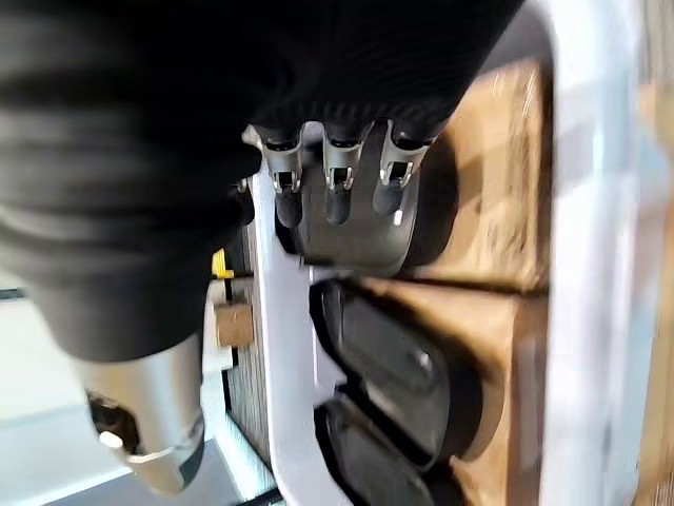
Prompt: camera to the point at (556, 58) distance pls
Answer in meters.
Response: The camera sees the point at (556, 58) at a depth of 0.176 meters.

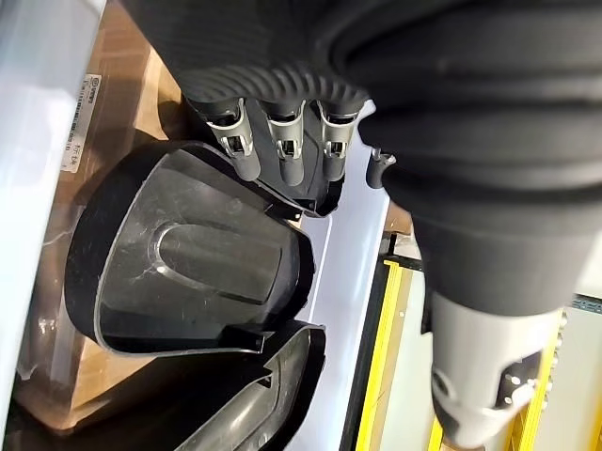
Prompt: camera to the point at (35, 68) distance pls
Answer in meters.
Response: The camera sees the point at (35, 68) at a depth of 0.103 meters.

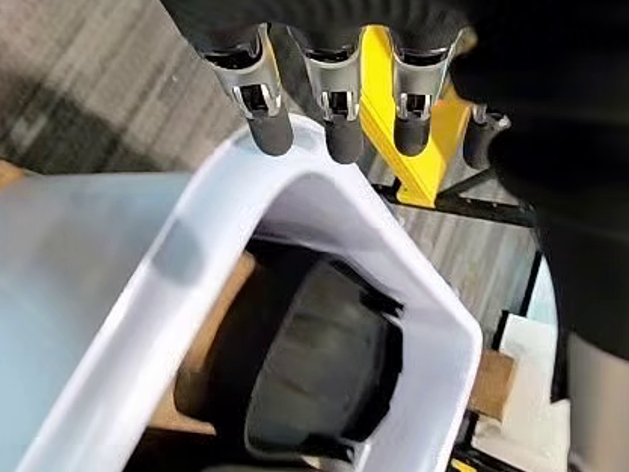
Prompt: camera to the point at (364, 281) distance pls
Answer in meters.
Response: The camera sees the point at (364, 281) at a depth of 0.422 meters.

